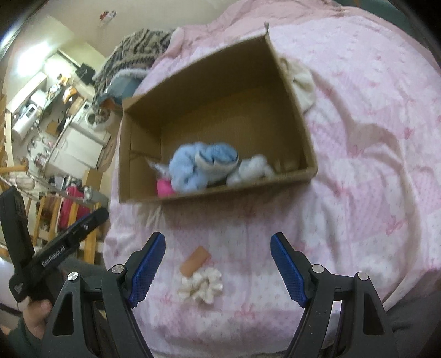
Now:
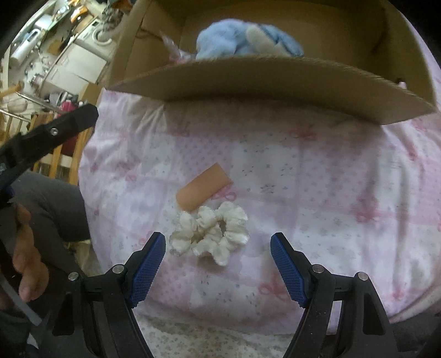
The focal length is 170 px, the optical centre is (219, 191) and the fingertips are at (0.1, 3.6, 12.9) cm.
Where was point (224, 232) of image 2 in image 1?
[208, 285]
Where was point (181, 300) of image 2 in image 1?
[191, 331]
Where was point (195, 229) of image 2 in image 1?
[191, 286]
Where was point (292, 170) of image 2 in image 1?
[243, 240]
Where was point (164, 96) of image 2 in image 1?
[159, 202]
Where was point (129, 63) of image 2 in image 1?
[131, 182]
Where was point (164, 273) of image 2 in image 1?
[178, 316]
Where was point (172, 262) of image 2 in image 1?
[182, 308]
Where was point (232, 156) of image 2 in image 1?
[208, 239]
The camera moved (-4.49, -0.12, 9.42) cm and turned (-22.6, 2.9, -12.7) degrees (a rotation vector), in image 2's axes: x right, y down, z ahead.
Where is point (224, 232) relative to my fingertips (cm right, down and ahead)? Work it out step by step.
In image 1: (208, 285)
Lens distortion: too large to triangulate
Estimated depth ≈ 13.0 cm
Right of the camera = (x - centre x) × depth / focal length = (224 - 219) × 13.0 / 170 = 0.4 cm
Down from the camera = (y - centre y) × depth / focal length = (232 - 191) × 13.0 / 170 = 3.1 cm
Offset = (right, down, depth) - fingertips = (0.4, 3.1, 13.0) - (0.1, 3.6, 12.9) = (0.3, -0.5, 0.1) cm
Between the fingers? yes
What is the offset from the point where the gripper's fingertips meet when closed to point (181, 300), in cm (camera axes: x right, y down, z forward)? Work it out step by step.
In image 1: (191, 331)
Lens distortion: too large to triangulate
Estimated depth ≈ 12.6 cm
Right of the camera ≈ -3.4 cm
Down from the camera ≈ 9.7 cm
Offset = (right, down, depth) - fingertips = (-3.4, 9.7, 12.6) - (0.1, 3.6, 12.9) = (-3.5, 6.1, -0.3) cm
Between the fingers? no
